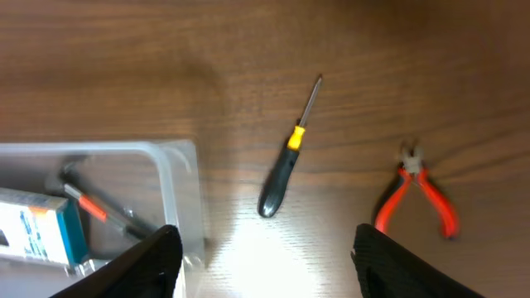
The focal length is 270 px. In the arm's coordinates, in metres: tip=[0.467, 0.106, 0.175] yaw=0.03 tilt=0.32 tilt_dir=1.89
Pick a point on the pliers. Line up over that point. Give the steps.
Pliers: pixel (411, 170)
Where the gripper would land: (279, 161)
Gap right in the image ≈ 0.127 m
Gap up in the image ≈ -0.006 m
Image right, in the arm's axes = (cos(yaw), sin(yaw)) = (cos(0.03), sin(0.03)) = (1.000, 0.030)
Image up, in the arm's axes = (-sin(yaw), cos(yaw)) = (-0.030, 1.000)
Move = gap right * image right + gap up * image up = 0.127 * (1.000, 0.030) + (-0.006) * (-0.030, 1.000) = (0.127, -0.002) m
Target = tip + move = (0.467, 0.106) + (0.127, -0.002) = (0.594, 0.104) m
Distance to move = sqrt(0.127^2 + (-0.002)^2) = 0.127 m
Lined up before the move (within 0.02 m)? 0.127 >= 0.02, so no
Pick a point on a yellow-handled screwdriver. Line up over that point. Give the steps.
Yellow-handled screwdriver: pixel (275, 187)
Where the gripper would land: (279, 161)
Gap right in the image ≈ -0.004 m
Gap up in the image ≈ -0.026 m
Image right, in the arm's axes = (cos(yaw), sin(yaw)) = (cos(0.03), sin(0.03)) = (1.000, 0.030)
Image up, in the arm's axes = (-sin(yaw), cos(yaw)) = (-0.030, 1.000)
Move = gap right * image right + gap up * image up = -0.004 * (1.000, 0.030) + (-0.026) * (-0.030, 1.000) = (-0.003, -0.026) m
Target = tip + move = (0.467, 0.106) + (-0.003, -0.026) = (0.464, 0.080) m
Distance to move = sqrt((-0.003)^2 + (-0.026)^2) = 0.026 m
Lined up before the move (within 0.02 m)? 0.026 >= 0.02, so no
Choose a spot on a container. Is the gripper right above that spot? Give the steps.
Container: pixel (138, 175)
Where the gripper would land: (279, 161)
Gap right in the image ≈ -0.157 m
Gap up in the image ≈ -0.022 m
Image right, in the arm's axes = (cos(yaw), sin(yaw)) = (cos(0.03), sin(0.03)) = (1.000, 0.030)
Image up, in the arm's axes = (-sin(yaw), cos(yaw)) = (-0.030, 1.000)
Move = gap right * image right + gap up * image up = -0.157 * (1.000, 0.030) + (-0.022) * (-0.030, 1.000) = (-0.156, -0.027) m
Target = tip + move = (0.467, 0.106) + (-0.156, -0.027) = (0.311, 0.079) m
Distance to move = sqrt((-0.156)^2 + (-0.027)^2) = 0.158 m
Lined up (within 0.02 m)? 0.158 >= 0.02, so no
